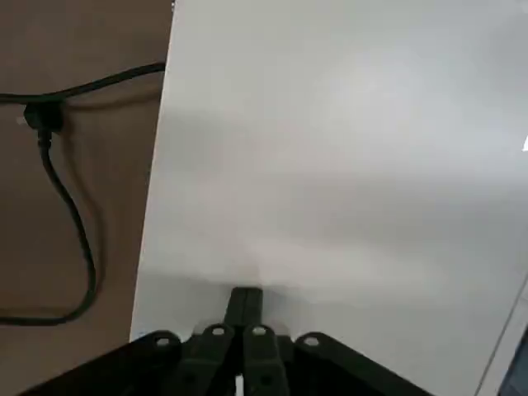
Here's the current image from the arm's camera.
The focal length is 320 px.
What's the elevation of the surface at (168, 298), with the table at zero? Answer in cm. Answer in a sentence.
It's 0.0 cm up.

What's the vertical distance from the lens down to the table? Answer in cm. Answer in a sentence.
It's 14.0 cm up.

